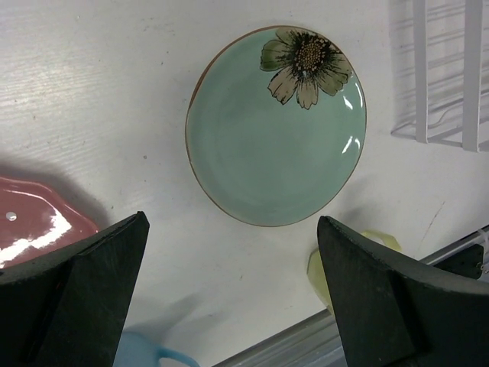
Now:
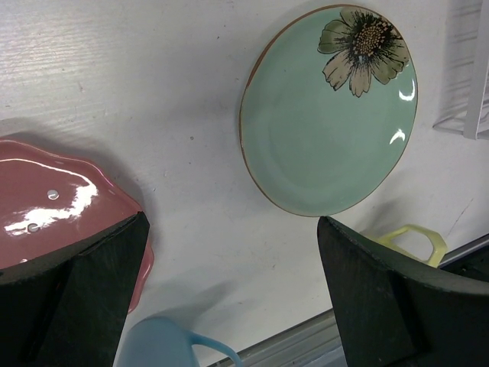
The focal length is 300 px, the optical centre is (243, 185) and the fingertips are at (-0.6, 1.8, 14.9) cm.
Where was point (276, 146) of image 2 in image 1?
[227, 160]
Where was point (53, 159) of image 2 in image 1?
[8, 183]
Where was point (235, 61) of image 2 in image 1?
[180, 83]
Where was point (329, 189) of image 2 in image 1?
[287, 199]
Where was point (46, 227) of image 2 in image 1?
[7, 248]
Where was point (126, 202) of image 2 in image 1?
[83, 221]
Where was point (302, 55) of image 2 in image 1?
[244, 74]
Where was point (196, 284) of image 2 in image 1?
[163, 298]
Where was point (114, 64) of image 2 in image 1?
[64, 93]
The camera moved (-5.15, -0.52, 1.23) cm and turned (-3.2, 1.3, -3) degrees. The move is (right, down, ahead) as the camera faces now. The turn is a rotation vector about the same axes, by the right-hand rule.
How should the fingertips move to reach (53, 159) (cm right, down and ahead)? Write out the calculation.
Same point in image 1: (8, 183)
Lens distortion: small
Without the rotation = (8, 183) rotated by (3.2, -1.3, 3) degrees = (-3, 153)
Disparity in x = -3 − 53 = -56 px
Pixels from centre = -3 − 243 = -246 px
Depth = (focal length × move right − pixels from centre × move ahead) ÷ disparity = (300 × (-5.15) − (-246) × 1.23) ÷ (-56) = (-1545 − (-302.58)) ÷ (-56) = -1242.42 ÷ (-56) = 22.2 cm
Right of the camera ≈ -14.3 cm
Down from the camera ≈ -1.9 cm
Offset = (right, down, depth) − fingertips = (-14.3, -1.9, 22.2) − (-0.6, 1.8, 14.9) = (-13.7, -3.7, 7.3) cm
Would the fingertips close on that exact spot? no
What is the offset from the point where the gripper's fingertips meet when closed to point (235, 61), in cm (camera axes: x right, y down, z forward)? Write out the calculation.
Same point in image 1: (180, 83)
Lens distortion: small
Without the rotation = (180, 83) rotated by (3.2, -1.3, 3) degrees = (177, 60)
Disparity in x = 177 − 235 = -58 px
Pixels from centre = 177 − 243 = -66 px
Depth = (focal length × move right − pixels from centre × move ahead) ÷ disparity = (300 × (-5.15) − (-66) × 1.23) ÷ (-58) = (-1545 − (-81.18)) ÷ (-58) = -1463.82 ÷ (-58) = 25.2 cm
Right of the camera = (x − centre x) × depth ÷ focal length = (235 − 243) × 25.2 ÷ 300 = -0.7 cm
Down from the camera = (y − centre y) × depth ÷ focal length = (61 − 185) × 25.2 ÷ 300 = -10.4 cm
Offset = (right, down, depth) − fingertips = (-0.7, -10.4, 25.2) − (-0.6, 1.8, 14.9) = (-0.1, -12.2, 10.3) cm
Would the fingertips close on that exact spot? no
